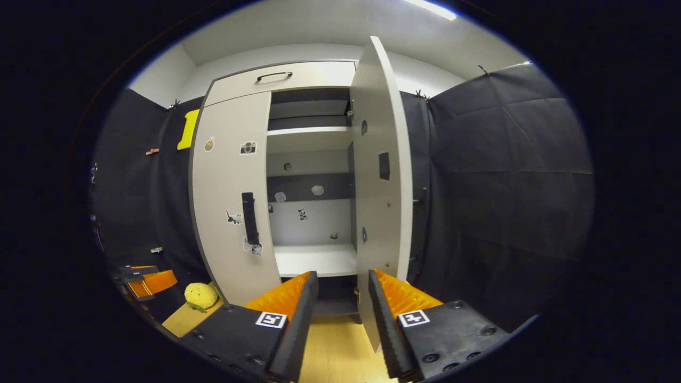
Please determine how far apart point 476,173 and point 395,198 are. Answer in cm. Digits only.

74.1

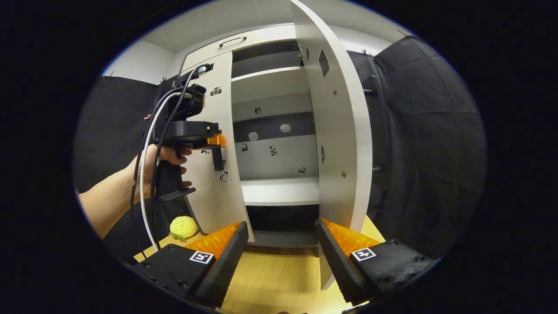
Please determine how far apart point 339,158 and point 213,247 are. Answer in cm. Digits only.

16.5

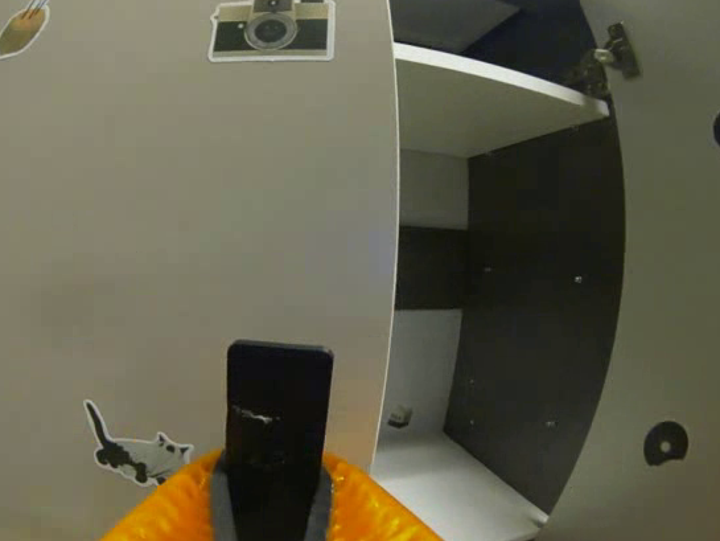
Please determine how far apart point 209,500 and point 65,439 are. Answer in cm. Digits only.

13.6

